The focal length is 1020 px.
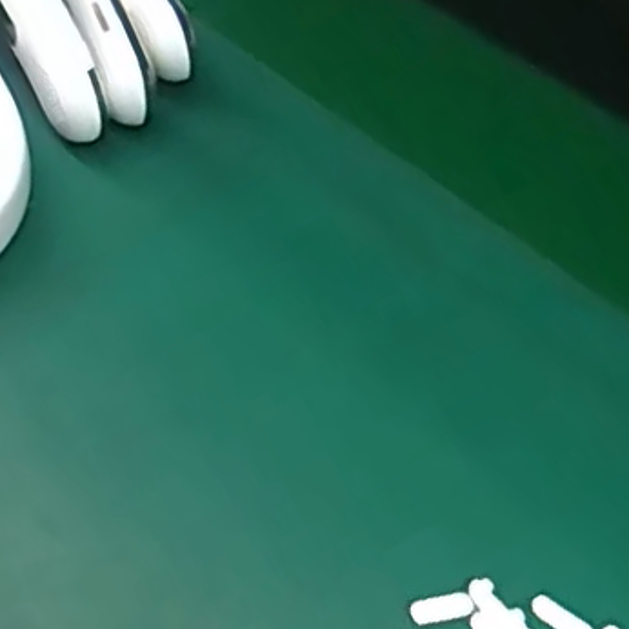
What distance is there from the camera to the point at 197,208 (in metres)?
0.576

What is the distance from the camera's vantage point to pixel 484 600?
475 mm

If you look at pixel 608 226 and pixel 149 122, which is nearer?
pixel 149 122

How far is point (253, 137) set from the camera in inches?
23.82

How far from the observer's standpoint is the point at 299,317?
54.2cm

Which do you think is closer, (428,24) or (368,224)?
(368,224)

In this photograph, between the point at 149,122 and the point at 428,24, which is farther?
the point at 428,24

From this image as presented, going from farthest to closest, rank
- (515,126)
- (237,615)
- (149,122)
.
(515,126), (149,122), (237,615)

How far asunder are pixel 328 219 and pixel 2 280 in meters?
0.183

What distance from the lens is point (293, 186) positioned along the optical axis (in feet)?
1.922

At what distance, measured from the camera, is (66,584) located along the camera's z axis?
46.5 cm

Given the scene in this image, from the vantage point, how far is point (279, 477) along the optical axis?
0.501 m

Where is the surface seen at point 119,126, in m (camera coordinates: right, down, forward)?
(-0.117, -0.112, 0.599)

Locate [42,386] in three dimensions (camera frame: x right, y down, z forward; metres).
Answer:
(-0.136, 0.036, 0.509)

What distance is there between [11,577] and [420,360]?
0.227 meters

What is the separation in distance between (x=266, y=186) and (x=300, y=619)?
240mm

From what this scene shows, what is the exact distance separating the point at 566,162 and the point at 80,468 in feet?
1.200

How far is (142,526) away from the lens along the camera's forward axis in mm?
484

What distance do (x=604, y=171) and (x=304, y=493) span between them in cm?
30.8

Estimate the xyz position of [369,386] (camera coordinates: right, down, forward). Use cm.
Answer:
(2.8, 3.6, 53.0)

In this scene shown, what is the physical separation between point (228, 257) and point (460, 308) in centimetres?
12.8

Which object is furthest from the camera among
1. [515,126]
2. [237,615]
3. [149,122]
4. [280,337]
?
[515,126]

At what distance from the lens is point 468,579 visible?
48.1cm
